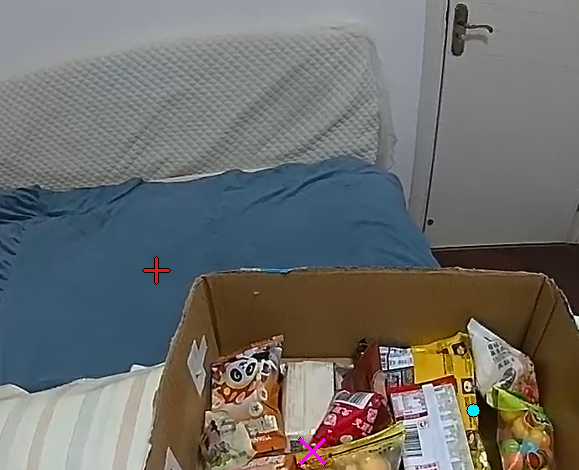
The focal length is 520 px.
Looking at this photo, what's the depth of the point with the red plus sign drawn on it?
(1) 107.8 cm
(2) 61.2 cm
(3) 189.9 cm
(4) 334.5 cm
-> (1) 107.8 cm
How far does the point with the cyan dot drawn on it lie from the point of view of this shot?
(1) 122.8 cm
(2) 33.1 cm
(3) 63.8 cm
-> (2) 33.1 cm
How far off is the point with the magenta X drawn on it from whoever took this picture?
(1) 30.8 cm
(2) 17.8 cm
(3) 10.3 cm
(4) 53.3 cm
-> (1) 30.8 cm
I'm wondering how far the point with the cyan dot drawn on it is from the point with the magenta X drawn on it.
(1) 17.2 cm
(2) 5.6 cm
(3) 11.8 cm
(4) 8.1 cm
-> (3) 11.8 cm
